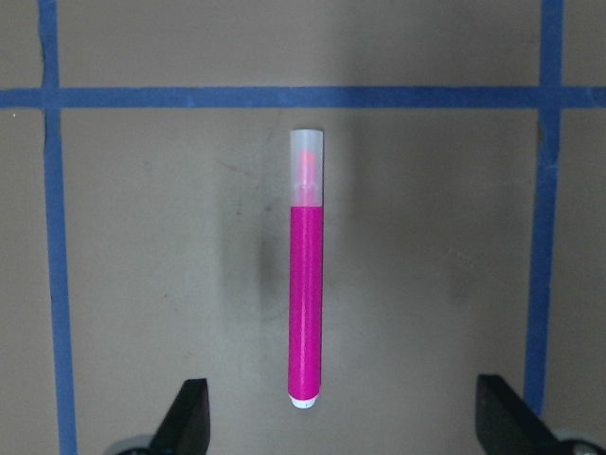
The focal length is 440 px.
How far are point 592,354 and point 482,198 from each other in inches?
3.74

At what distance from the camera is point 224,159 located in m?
0.215

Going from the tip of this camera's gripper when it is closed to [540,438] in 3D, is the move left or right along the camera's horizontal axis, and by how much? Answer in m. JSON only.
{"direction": "right", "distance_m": 0.047}

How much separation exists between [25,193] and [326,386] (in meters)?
0.182

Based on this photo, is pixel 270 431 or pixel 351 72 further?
pixel 270 431

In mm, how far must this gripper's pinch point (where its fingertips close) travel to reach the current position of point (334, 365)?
64

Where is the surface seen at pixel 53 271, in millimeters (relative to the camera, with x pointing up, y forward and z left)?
(-22, 227, 130)

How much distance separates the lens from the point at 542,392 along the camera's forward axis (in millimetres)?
218

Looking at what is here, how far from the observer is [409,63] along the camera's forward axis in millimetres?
204

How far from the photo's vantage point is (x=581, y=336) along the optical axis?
0.214 meters

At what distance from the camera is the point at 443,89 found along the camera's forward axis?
0.205 m

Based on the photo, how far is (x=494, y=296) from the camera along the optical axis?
21.4 cm

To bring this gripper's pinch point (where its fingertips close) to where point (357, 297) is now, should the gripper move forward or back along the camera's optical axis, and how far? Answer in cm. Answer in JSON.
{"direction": "forward", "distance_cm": 5.9}

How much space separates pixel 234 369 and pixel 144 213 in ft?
0.301

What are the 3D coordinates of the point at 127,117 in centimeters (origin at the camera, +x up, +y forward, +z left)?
(5.5, 21.5, 8.7)

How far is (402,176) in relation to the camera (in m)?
0.211

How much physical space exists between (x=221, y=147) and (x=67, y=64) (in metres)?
0.085

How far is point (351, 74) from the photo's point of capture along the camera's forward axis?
207mm

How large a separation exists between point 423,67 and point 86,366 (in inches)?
8.93

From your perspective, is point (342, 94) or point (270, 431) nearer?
point (342, 94)

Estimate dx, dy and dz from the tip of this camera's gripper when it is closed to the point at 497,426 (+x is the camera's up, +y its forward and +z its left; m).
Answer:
(0.000, -0.031, -0.044)

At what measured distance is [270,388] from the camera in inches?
8.95

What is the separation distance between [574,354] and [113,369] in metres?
0.234

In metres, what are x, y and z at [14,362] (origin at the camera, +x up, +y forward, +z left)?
(-0.071, 0.234, 0.155)
